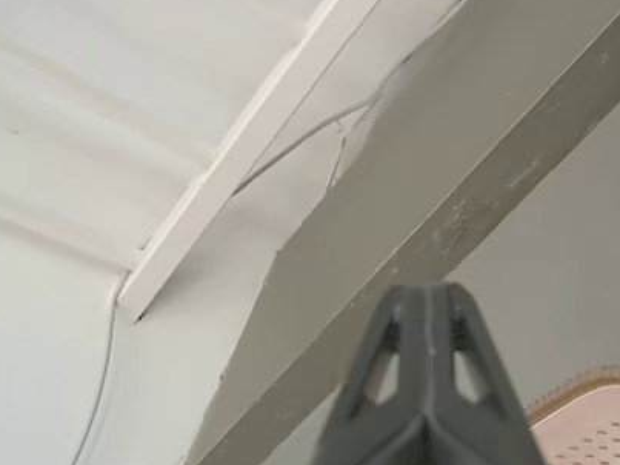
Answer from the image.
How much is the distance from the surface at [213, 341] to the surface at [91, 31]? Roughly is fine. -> Close to 0.45 metres.
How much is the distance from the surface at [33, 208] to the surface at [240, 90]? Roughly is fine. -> Close to 0.32 metres.
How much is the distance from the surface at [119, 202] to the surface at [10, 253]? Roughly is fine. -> Close to 0.15 metres.
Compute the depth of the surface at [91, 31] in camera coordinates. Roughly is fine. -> Depth: 1.04 metres.
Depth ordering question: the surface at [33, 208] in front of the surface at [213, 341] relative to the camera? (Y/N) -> Y.
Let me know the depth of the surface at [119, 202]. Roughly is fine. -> About 1.05 metres.
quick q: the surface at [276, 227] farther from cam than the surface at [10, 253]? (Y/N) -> Y.
